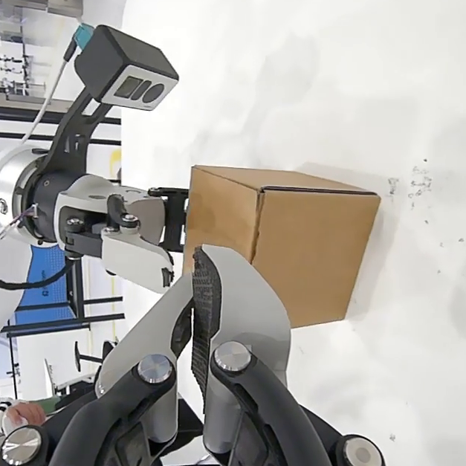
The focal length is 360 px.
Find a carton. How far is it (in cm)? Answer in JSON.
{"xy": [296, 247], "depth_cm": 18.7}
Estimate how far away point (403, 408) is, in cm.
19.1
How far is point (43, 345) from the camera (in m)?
3.11
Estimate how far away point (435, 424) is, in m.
0.17
